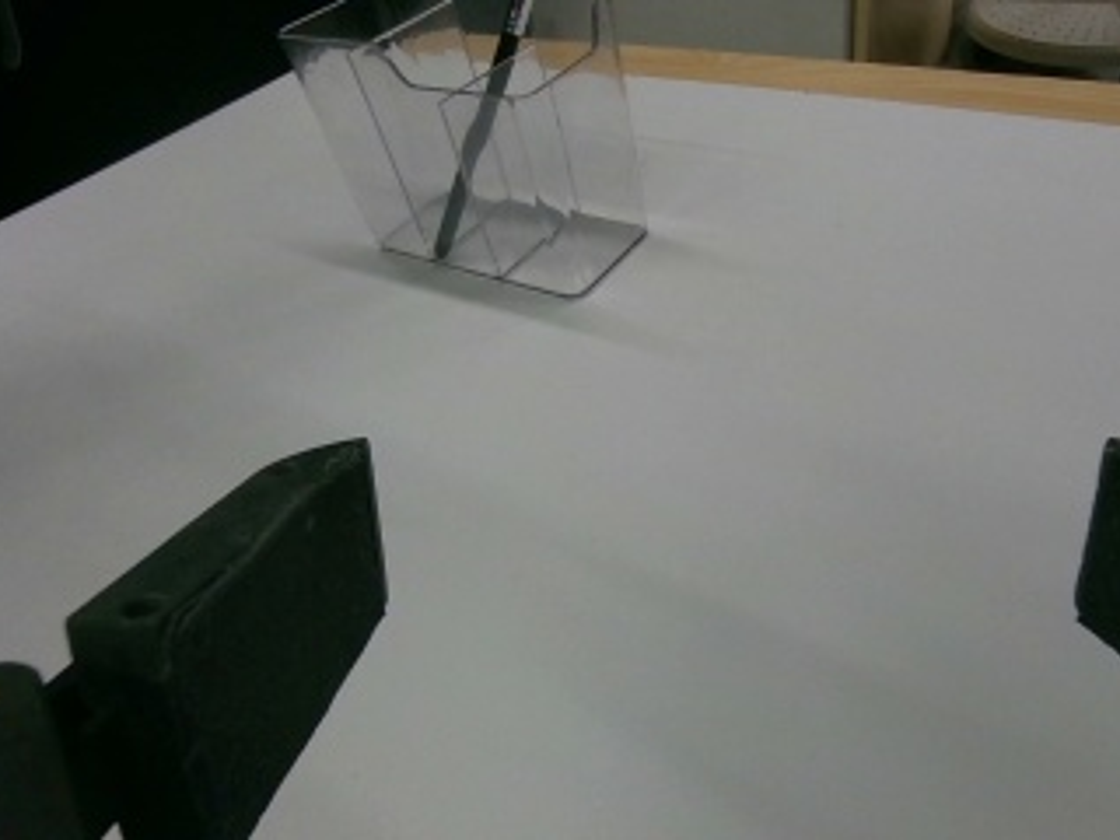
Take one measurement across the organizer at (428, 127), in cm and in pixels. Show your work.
Actual size ≈ 13.2 cm
Edge pixels: (334, 148), (635, 148)
Size in the image = 635 - 334 = 301 px
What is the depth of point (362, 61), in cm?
27.9
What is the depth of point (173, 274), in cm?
38.1
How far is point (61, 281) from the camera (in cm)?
39.4
